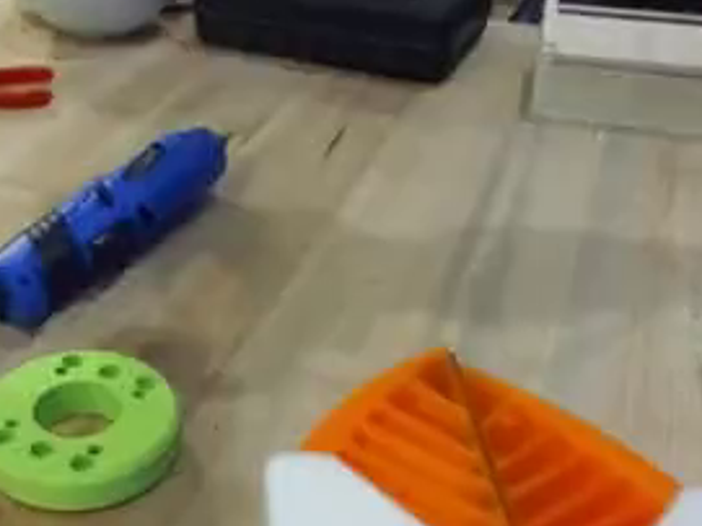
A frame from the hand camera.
What distance separates the point at (630, 141) from the camera? Reply in plain English.
The scene depth at the point at (630, 141) is 73.9 cm.
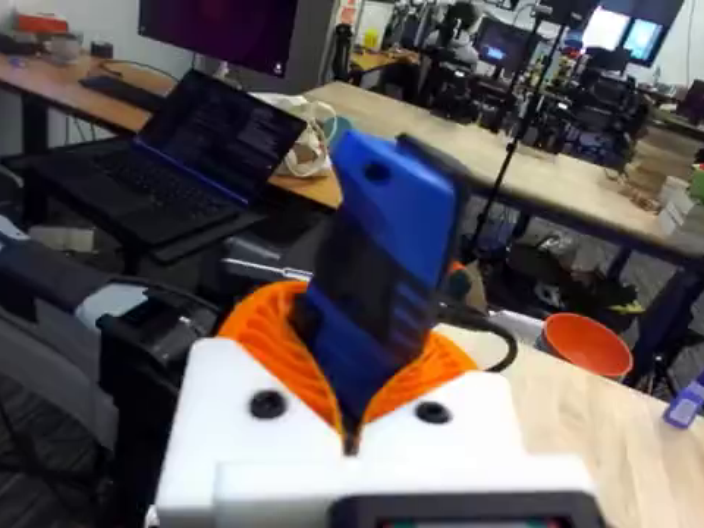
What distance separates the point at (596, 408) from the camera? Reply in plain English.
The scene depth at the point at (596, 408) is 78.4 cm.
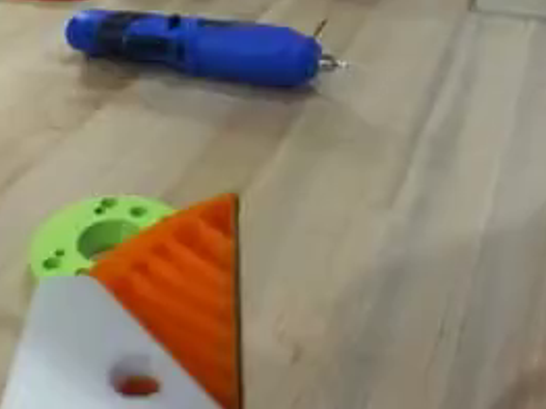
What distance separates the point at (297, 277) from the camera? Reply in plain English.
The scene depth at the point at (297, 277) is 42.1 cm.
